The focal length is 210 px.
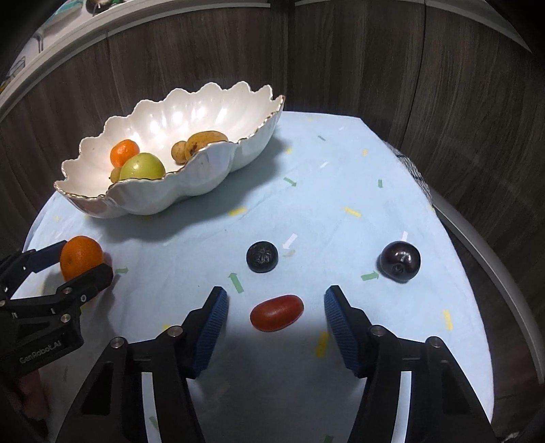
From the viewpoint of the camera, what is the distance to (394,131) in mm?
291

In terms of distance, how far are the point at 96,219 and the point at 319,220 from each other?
241mm

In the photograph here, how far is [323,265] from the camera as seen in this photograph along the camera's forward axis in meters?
0.140

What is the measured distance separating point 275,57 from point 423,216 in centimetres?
54.1

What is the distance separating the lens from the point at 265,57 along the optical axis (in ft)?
1.328

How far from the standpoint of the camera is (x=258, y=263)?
0.135 metres

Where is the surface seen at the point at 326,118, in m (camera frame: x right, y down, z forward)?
(0.088, -0.200, 0.313)

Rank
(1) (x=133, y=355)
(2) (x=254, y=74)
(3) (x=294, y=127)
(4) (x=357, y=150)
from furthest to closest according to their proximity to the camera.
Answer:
(2) (x=254, y=74) > (3) (x=294, y=127) > (4) (x=357, y=150) > (1) (x=133, y=355)

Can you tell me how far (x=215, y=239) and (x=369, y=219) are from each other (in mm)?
126

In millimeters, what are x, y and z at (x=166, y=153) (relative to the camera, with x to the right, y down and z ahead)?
(-149, -111, 244)

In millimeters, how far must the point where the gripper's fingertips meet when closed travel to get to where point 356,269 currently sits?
57

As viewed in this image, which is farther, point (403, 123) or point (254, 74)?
point (254, 74)

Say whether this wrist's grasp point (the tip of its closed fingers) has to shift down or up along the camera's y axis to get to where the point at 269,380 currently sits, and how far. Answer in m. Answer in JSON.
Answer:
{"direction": "down", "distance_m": 0.042}

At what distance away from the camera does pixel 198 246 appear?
153 millimetres

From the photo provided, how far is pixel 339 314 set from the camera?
91 mm

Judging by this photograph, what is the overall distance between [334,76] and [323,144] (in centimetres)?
24.6

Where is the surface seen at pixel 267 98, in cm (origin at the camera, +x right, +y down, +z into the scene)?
(-0.9, -16.7, 21.9)

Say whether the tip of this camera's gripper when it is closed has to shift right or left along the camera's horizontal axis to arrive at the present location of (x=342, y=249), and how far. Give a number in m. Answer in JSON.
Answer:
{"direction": "right", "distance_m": 0.048}

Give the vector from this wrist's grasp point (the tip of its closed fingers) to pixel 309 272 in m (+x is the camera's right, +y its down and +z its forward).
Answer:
(0.022, -0.011, 0.007)

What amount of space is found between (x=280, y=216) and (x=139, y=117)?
11.76 inches

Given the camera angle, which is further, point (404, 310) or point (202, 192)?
point (202, 192)

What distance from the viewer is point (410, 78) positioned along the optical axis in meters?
0.205

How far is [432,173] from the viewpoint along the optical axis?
0.261 metres

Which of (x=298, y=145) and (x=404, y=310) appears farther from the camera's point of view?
(x=298, y=145)

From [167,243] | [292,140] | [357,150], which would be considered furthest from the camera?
[292,140]

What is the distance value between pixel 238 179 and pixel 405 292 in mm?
180

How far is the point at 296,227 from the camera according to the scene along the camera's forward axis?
6.38 inches
